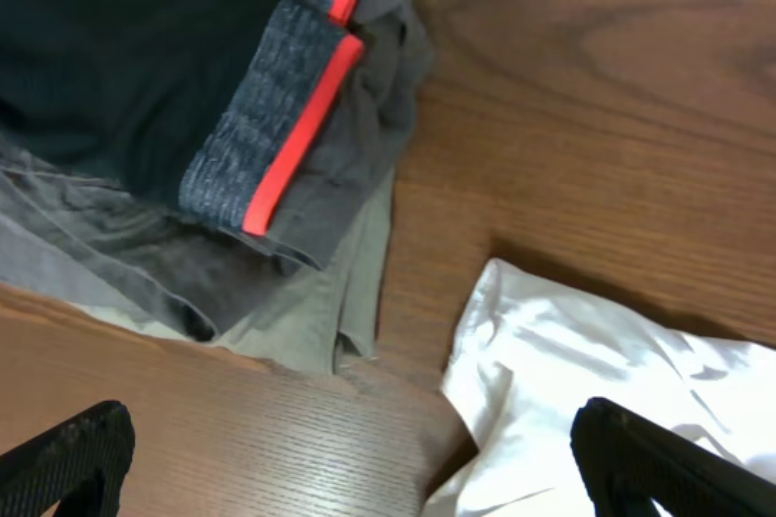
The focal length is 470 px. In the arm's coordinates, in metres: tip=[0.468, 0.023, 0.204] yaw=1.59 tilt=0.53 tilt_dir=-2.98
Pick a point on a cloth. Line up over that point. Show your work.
Cloth: pixel (167, 95)
Where the gripper would land: (378, 332)
Offset right in the image ≈ -0.102 m
Offset up in the image ≈ 0.122 m
Image right, in the arm's axes = (cos(yaw), sin(yaw)) = (cos(1.59), sin(1.59)) = (-0.019, 1.000)
Image up, in the arm's axes = (-sin(yaw), cos(yaw)) = (-1.000, -0.019)
Move = offset right · image right + offset up · image up = -0.102 · (-0.019, 1.000) + 0.122 · (-1.000, -0.019) = (-0.120, -0.104) m
Target = tip + move = (0.468, 0.023) + (-0.120, -0.104) = (0.348, -0.081) m
Distance to move = √((-0.120)² + (-0.104)²) = 0.159 m
Lined up before moving (within 0.02 m)? 0.159 ≥ 0.02, so no
